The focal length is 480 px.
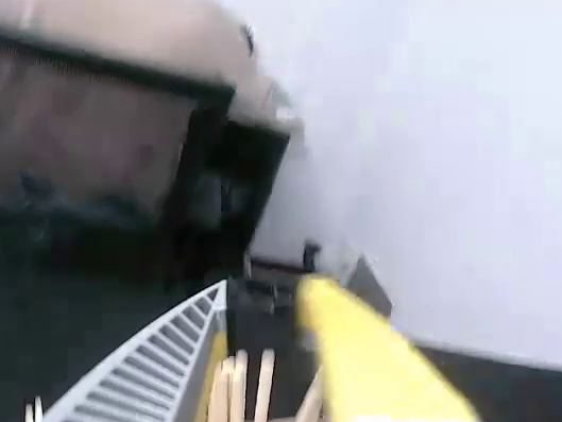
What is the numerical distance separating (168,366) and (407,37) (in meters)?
1.661

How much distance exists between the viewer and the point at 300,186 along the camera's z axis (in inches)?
75.64

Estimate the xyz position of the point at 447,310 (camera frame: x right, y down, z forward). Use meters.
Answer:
(0.389, 0.233, 1.131)

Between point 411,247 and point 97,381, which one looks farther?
point 411,247

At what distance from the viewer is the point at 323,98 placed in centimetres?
180.3

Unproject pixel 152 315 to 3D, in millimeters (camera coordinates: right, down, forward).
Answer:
(-140, 113, 521)

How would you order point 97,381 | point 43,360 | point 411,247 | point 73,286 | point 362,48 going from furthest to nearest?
point 362,48
point 411,247
point 73,286
point 43,360
point 97,381

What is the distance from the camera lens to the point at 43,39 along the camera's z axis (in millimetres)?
600

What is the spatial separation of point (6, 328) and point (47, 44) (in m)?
0.360

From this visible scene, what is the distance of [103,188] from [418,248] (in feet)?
2.808

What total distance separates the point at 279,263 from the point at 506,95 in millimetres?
1179

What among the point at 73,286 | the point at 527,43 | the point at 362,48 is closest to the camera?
the point at 73,286

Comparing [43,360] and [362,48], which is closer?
[43,360]

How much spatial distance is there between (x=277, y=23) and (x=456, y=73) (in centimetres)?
76.4

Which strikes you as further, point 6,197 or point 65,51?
point 6,197

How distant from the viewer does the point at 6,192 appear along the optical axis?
0.726m

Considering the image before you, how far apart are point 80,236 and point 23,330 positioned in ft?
1.124

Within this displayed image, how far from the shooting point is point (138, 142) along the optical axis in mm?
714

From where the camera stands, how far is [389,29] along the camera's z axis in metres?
1.666

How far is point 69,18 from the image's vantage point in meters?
0.624

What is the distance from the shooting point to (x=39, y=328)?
45.3 cm

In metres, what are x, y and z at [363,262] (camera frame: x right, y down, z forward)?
(0.274, 0.168, 1.590)

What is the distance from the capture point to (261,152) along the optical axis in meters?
1.687
